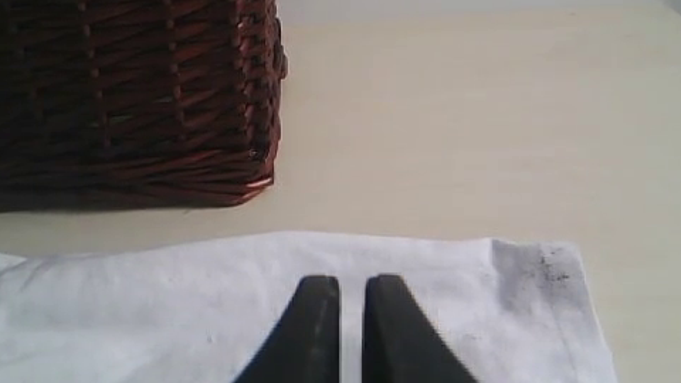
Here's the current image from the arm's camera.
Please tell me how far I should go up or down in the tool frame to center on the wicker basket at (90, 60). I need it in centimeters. down by 2.9 cm
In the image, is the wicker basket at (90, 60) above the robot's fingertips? yes
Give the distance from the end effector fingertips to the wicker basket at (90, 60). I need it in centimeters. 32.1 cm
